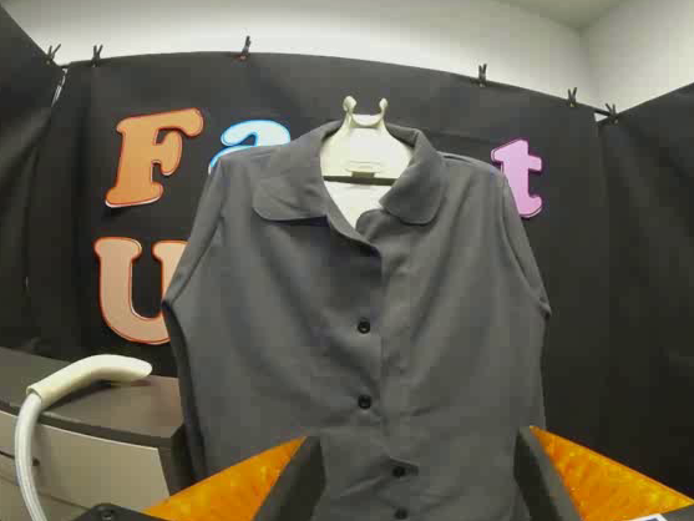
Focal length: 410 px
Query: Quick one: depth of point x=168, y=24? Round it. Spell it out.
Result: one hundred forty-six centimetres
Query: Need to know if the grey button shirt near x=360, y=344 is further from the camera than point x=680, y=272. Reply YES or NO.
Result: NO
Query: What's the distance between the grey button shirt near x=360, y=344 and point x=107, y=286? Round it. Spell it out.
Result: ninety-seven centimetres
Query: point x=413, y=304 further from lens than point x=305, y=11
Reply YES or NO.
Result: NO
